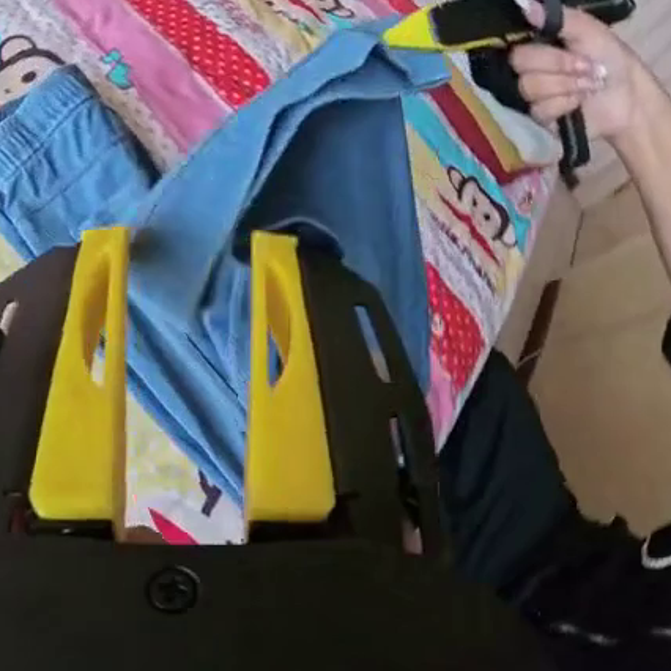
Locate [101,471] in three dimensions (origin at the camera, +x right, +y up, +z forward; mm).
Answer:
(-36, -24, 64)

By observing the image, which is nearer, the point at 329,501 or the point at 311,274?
the point at 329,501

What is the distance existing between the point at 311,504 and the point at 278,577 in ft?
0.055

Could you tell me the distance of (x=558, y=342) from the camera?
5.090 ft

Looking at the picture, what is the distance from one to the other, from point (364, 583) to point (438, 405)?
53.4 centimetres

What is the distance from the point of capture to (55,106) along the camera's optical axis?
32.7 centimetres

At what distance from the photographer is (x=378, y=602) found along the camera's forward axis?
0.185 feet

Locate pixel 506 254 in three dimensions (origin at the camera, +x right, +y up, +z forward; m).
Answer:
(0.294, 0.124, 0.740)

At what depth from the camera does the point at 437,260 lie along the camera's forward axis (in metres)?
0.627

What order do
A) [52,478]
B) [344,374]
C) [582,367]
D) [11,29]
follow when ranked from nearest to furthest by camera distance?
[52,478] < [344,374] < [11,29] < [582,367]

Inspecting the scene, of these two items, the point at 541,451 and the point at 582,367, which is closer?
the point at 541,451

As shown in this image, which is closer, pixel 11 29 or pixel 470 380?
pixel 11 29

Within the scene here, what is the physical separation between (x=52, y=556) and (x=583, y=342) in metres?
1.655

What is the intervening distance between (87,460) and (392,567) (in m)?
0.049

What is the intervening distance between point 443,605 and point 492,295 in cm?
67.1

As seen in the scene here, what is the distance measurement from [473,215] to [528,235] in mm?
146

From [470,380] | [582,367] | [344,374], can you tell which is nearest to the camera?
[344,374]

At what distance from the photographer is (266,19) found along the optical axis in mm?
597

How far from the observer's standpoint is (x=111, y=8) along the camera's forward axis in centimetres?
44.2

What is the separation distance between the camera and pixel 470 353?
0.622m

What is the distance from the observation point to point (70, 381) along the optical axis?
71 mm

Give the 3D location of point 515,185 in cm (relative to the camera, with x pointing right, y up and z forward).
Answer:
(36.0, 26.5, 81.3)

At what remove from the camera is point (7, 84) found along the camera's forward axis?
0.332m
